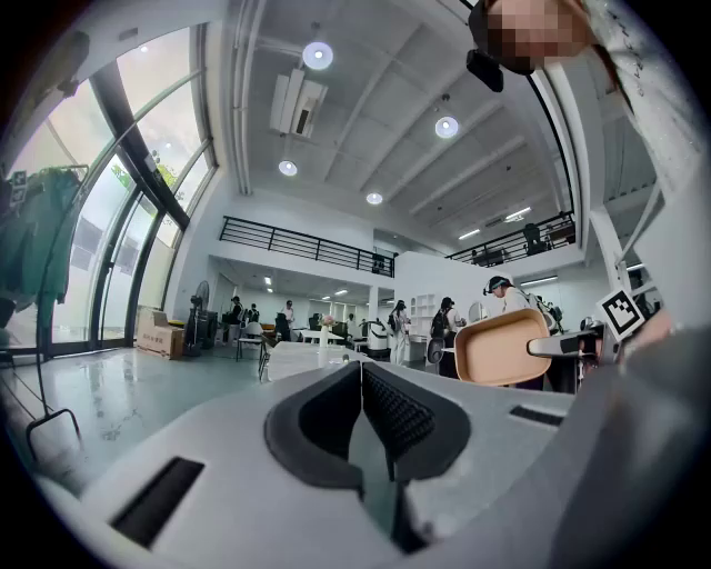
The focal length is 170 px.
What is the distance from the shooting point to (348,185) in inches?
226.44

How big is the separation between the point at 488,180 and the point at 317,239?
6.493m

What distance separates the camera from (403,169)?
501.2cm

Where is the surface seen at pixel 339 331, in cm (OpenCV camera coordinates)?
(-48.5, 135.2, 441.0)

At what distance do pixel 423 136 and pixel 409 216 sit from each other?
3.618 metres

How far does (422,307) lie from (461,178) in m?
4.707

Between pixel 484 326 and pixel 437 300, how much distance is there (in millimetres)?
4271

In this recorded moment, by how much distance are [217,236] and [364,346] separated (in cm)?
516.2

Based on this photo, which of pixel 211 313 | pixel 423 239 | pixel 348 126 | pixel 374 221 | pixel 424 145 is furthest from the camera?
pixel 423 239

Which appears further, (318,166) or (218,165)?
(318,166)

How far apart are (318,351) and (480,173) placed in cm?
714.0

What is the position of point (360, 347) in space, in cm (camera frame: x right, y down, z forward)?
(8.7, 181.5, 445.5)

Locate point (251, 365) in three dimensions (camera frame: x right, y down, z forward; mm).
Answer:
(-1962, 1549, 2627)

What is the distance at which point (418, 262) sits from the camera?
196.44 inches

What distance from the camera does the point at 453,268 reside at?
3.902m

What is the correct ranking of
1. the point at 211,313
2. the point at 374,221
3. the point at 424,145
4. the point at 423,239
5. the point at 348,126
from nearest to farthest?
the point at 211,313 < the point at 348,126 < the point at 424,145 < the point at 374,221 < the point at 423,239

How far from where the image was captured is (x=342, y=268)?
17.113ft

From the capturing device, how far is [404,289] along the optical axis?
5.241m

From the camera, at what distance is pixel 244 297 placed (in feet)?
21.256

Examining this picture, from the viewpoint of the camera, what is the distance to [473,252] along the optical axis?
5.210 meters

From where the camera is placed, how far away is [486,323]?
273 millimetres

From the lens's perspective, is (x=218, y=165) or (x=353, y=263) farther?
(x=353, y=263)

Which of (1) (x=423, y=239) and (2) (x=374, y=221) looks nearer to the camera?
(2) (x=374, y=221)
